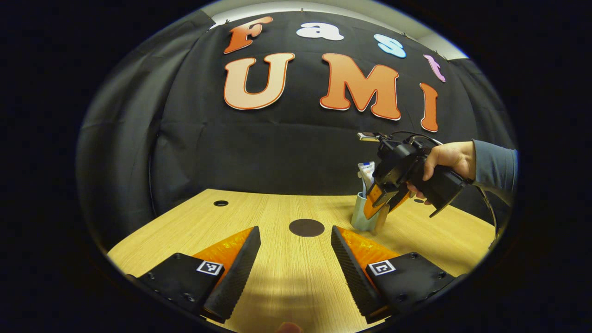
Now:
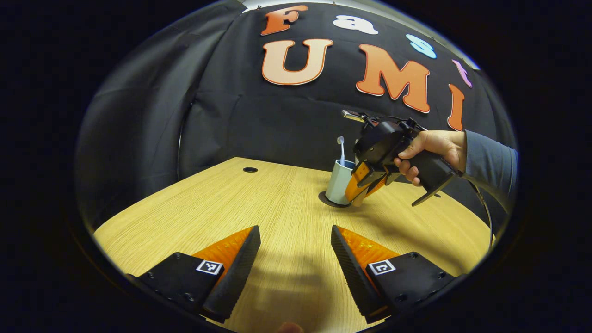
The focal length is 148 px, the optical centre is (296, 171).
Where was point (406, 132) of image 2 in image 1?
moved
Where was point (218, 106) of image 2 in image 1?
[184, 137]
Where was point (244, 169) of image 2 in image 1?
[214, 203]
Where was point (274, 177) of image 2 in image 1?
[244, 209]
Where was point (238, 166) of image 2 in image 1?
[211, 199]
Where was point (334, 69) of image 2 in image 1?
[296, 86]
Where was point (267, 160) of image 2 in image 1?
[238, 190]
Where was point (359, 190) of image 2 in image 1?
moved
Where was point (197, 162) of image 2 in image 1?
[170, 196]
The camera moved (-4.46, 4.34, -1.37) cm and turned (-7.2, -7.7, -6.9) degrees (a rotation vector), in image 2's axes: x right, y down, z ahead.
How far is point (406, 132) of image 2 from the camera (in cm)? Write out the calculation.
Same point in image 1: it moved, so can't triangulate
Depth ≈ 17.6 cm
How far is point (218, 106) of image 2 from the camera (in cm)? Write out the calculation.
Same point in image 1: (184, 137)
Lens distortion: too large to triangulate
Depth ≈ 52.5 cm
